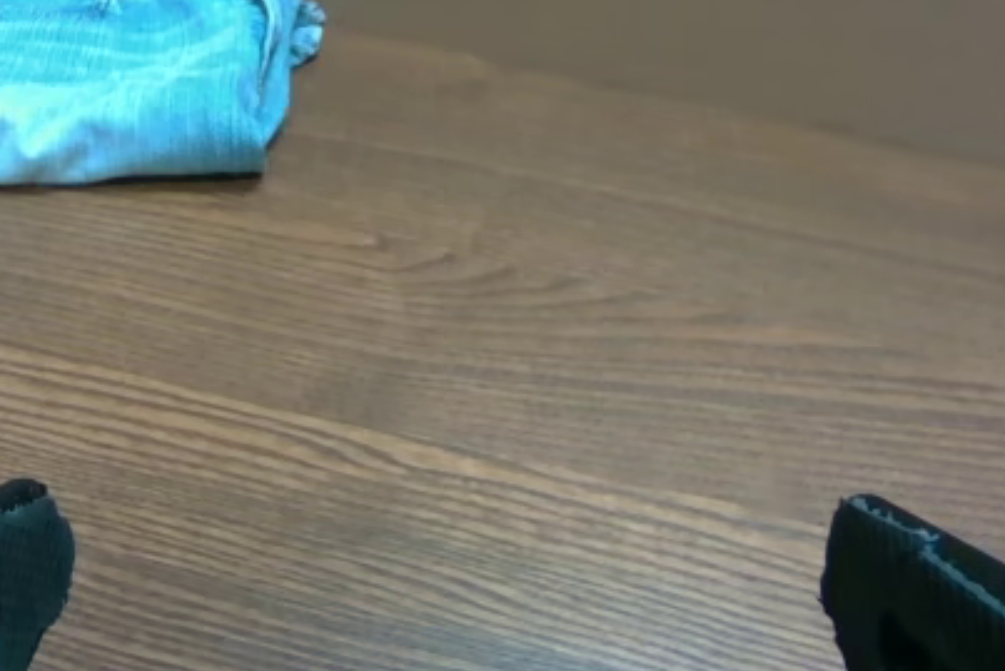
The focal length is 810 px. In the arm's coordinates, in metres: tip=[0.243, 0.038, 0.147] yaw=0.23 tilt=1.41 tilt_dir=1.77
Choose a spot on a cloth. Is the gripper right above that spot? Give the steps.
Cloth: at (91, 66)
Going straight down, the gripper lands: below the picture
Error right in the picture ~ -0.180 m
Error up in the picture ~ 0.365 m
Picture right, in the arm's axes = (cos(yaw), sin(yaw)) = (cos(0.23), sin(0.23)) = (0.974, 0.228)
Picture up, in the arm's axes = (-sin(yaw), cos(yaw)) = (-0.228, 0.974)
Move = error right * picture right + error up * picture up = -0.180 * (0.974, 0.228) + 0.365 * (-0.228, 0.974) = (-0.259, 0.314) m
Target = tip + move = (0.243, 0.038) + (-0.259, 0.314) = (-0.016, 0.352) m
Length of the move = sqrt((-0.259)**2 + 0.314**2) = 0.407 m
Lined up (within 0.02 m)? 0.407 >= 0.02, so no
